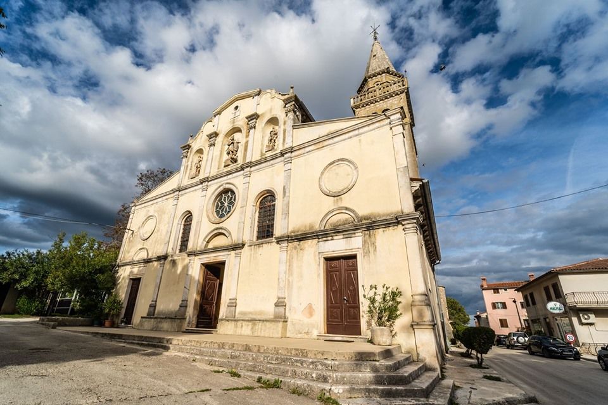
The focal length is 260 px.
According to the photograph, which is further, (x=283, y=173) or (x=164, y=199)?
(x=164, y=199)

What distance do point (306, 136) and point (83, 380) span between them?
10.1m

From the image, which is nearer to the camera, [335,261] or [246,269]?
[335,261]

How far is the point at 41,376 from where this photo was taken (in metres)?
3.59

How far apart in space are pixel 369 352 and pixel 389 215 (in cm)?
436

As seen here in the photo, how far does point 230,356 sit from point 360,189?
626 centimetres

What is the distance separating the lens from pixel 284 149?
1162 cm

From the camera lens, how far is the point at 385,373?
4.40 meters

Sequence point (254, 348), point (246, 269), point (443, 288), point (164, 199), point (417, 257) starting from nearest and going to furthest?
point (254, 348), point (417, 257), point (246, 269), point (164, 199), point (443, 288)

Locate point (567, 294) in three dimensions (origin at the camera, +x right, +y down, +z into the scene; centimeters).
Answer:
(2096, 731, 2061)

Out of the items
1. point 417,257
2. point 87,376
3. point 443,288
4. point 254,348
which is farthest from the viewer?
point 443,288

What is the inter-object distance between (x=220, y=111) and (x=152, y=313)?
38.2 ft

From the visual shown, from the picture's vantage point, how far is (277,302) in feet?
29.9

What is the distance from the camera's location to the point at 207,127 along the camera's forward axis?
16.2m

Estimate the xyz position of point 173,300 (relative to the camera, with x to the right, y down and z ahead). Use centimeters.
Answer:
(-618, 461, 1223)

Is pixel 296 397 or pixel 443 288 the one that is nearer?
pixel 296 397

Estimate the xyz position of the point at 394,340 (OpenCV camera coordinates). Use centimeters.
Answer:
(242, 367, 688)

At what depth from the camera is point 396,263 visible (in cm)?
753

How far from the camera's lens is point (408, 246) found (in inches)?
291

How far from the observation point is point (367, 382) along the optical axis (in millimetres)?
4148

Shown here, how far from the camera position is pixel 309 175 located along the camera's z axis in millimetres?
10602

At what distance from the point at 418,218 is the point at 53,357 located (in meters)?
8.91

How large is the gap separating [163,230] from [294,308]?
10.2 meters
